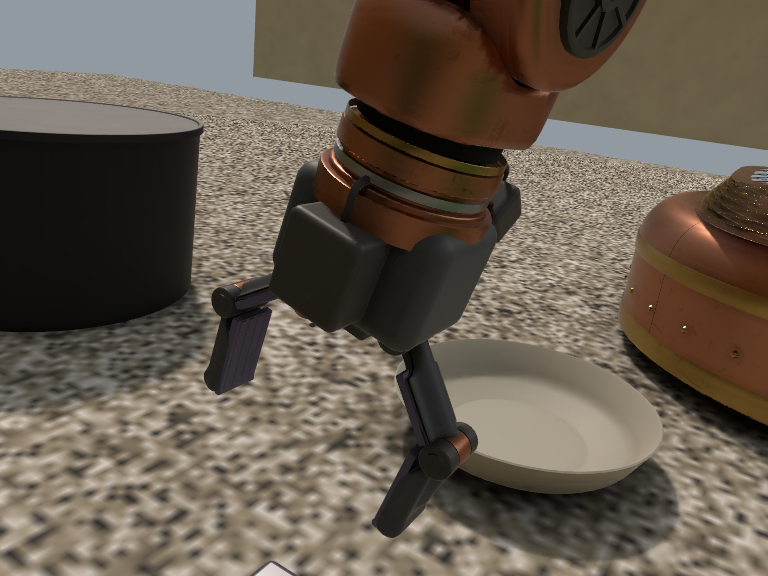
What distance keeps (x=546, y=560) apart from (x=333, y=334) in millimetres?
402

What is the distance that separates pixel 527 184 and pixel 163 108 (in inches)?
75.78

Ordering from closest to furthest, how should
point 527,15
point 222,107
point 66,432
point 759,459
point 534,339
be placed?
point 527,15 < point 66,432 < point 759,459 < point 534,339 < point 222,107

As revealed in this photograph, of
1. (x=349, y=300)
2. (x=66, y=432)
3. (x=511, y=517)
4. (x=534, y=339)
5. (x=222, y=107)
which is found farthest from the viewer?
(x=222, y=107)

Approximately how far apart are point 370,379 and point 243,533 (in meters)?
0.264

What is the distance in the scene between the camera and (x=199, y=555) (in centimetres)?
42.6

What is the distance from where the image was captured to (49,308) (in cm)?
70.2

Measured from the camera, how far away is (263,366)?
0.690 meters

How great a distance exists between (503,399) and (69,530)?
1.345 feet

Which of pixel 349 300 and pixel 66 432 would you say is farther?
pixel 66 432

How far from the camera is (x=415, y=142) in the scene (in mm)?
211

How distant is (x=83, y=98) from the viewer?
10.351 ft

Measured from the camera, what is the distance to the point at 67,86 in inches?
145.56

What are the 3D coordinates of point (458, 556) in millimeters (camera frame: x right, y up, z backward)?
(52, -189, -451)

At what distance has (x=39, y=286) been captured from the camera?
2.261 feet

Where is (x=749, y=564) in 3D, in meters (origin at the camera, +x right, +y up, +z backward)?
(0.271, -0.205, -0.476)

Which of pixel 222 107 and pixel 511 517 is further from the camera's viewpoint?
pixel 222 107

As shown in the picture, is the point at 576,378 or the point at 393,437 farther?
the point at 576,378

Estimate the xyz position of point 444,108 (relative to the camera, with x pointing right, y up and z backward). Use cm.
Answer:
(1.8, 5.4, -19.4)

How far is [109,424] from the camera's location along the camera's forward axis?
0.557 m

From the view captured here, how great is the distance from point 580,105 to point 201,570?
6.029 metres

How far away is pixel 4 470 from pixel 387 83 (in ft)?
1.492

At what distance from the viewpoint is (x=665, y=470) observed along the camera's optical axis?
0.584 m
